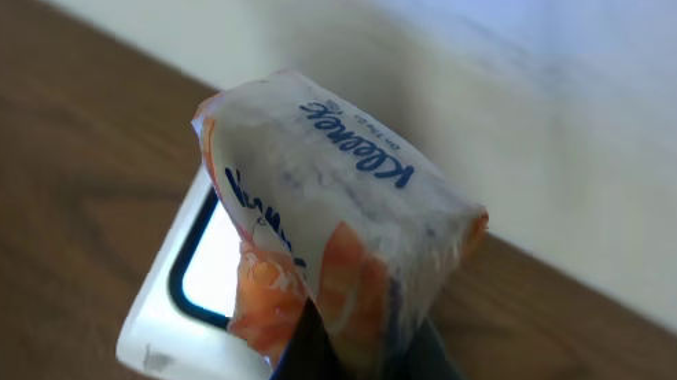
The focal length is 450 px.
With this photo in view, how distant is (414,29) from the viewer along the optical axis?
0.203 meters

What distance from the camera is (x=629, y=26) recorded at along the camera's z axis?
6.73 inches

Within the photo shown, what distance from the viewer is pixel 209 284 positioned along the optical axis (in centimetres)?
19.1

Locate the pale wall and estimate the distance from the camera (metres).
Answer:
(577, 73), 0.196 metres

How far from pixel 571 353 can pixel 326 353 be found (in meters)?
0.328

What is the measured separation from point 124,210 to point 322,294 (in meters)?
0.222

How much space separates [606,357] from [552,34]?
0.277 metres

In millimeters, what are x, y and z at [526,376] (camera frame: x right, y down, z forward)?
(130, 129, 310)

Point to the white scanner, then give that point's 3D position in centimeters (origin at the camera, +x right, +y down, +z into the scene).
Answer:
(172,313), at (-6.7, 5.0, 18.5)

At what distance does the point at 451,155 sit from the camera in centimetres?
27.2

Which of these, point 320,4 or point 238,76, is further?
point 238,76

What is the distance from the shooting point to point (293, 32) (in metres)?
0.228

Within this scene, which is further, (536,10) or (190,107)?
(190,107)

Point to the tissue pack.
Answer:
(328, 218)

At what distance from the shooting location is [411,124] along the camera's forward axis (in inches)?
10.15

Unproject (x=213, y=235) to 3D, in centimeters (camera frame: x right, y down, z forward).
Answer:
(-5.3, 1.9, 19.3)

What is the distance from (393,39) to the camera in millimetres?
212

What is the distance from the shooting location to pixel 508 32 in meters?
0.190

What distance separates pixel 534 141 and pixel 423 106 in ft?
0.210

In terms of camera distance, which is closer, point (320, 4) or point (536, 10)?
point (536, 10)
